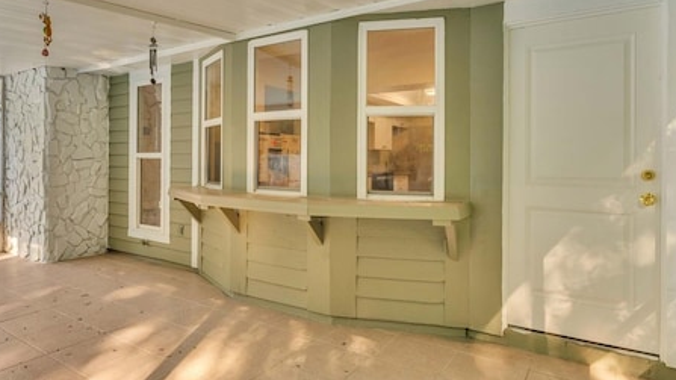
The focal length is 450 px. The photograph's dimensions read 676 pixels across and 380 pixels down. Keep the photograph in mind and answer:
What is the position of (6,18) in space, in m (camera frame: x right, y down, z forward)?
(-2.68, -1.38, 3.29)

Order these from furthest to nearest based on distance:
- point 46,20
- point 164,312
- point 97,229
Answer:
point 97,229, point 164,312, point 46,20

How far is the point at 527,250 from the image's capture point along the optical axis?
3241 millimetres

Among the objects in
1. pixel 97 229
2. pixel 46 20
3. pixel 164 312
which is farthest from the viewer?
pixel 97 229

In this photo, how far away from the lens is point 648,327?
296cm

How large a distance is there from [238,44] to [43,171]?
3.13 meters

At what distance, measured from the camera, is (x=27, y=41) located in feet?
13.1

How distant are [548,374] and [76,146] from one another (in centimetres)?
553

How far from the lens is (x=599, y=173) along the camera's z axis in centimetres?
303

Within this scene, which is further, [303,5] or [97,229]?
[97,229]

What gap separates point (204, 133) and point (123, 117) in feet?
5.86

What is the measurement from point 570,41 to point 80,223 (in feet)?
18.5

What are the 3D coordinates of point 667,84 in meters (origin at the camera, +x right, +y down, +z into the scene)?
(1.84, -0.61, 2.79)

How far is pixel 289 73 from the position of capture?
12.4ft

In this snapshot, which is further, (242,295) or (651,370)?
(242,295)

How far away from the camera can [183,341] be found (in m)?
3.14

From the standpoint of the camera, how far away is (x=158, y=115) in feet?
17.4

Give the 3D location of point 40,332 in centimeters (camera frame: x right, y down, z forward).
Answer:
(-223, 107, 317)

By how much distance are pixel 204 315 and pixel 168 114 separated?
2627 millimetres

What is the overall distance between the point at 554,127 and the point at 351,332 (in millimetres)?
1987

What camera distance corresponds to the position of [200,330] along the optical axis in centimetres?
334

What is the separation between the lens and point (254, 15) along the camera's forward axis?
11.5ft
